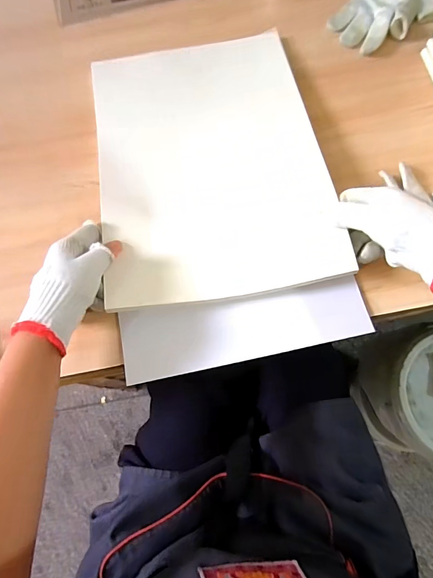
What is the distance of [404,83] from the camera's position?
0.503 m

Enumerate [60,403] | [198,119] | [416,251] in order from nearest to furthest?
[416,251], [198,119], [60,403]

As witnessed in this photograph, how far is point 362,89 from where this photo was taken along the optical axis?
49.5cm

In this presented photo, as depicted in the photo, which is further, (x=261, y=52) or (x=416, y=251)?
(x=261, y=52)

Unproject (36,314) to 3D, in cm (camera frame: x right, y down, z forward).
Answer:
(-15.3, 2.1, 31.9)

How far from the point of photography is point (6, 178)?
474 millimetres

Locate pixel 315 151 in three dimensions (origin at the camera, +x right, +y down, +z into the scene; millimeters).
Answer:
(114, -158, 432)

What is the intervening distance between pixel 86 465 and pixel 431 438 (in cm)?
93.0

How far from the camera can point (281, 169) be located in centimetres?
44.2

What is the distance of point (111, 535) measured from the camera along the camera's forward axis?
0.421 m

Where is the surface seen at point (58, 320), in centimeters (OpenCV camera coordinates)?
(-13.7, 2.7, 32.5)

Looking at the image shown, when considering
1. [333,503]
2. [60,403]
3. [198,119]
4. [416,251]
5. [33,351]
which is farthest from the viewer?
[60,403]

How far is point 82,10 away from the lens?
55.8 cm

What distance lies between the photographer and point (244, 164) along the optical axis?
454 millimetres

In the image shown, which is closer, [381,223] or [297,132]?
[381,223]

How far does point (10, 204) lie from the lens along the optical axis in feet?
1.520

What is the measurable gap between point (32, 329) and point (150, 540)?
282 millimetres

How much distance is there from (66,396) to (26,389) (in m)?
0.953

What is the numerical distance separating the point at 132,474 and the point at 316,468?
0.232 m

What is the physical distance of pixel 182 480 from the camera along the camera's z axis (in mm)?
464

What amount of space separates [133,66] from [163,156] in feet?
0.540

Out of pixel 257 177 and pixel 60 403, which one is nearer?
pixel 257 177

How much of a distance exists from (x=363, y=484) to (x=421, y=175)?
38.6cm
